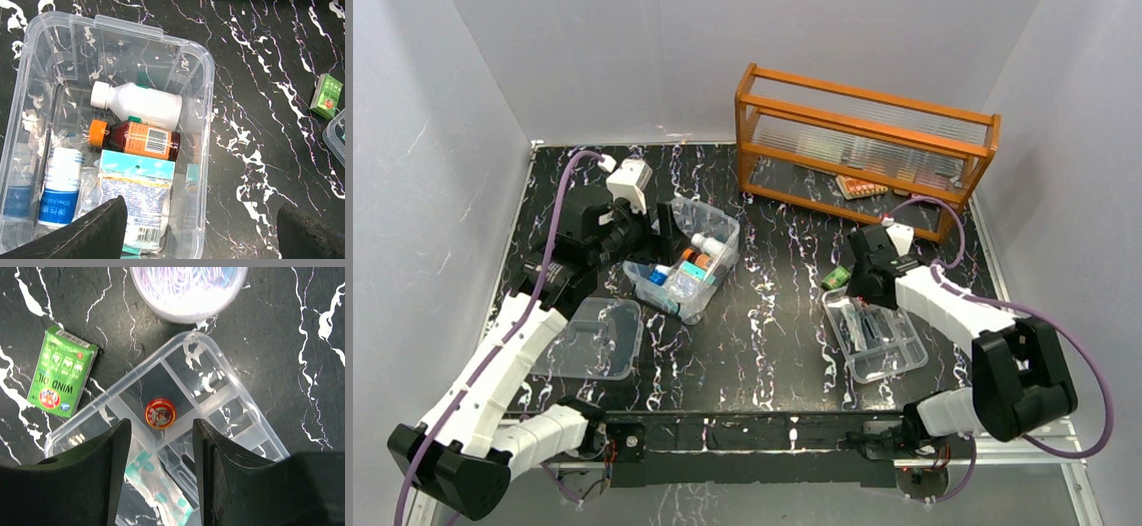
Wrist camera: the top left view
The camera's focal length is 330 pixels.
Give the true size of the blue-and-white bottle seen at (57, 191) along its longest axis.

7.7 centimeters

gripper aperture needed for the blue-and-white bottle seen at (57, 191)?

3.3 centimeters

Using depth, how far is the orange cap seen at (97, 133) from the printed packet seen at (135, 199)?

8.3 centimeters

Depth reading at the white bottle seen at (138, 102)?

36.9 centimeters

